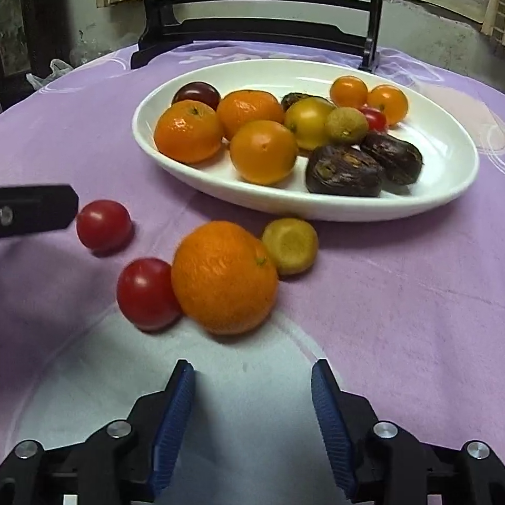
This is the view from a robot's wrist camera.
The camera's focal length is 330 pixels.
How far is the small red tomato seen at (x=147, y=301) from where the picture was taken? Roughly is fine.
Looks like 125 mm.
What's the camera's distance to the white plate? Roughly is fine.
200 mm or so.
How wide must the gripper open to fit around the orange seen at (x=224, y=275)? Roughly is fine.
Maybe 38 mm.
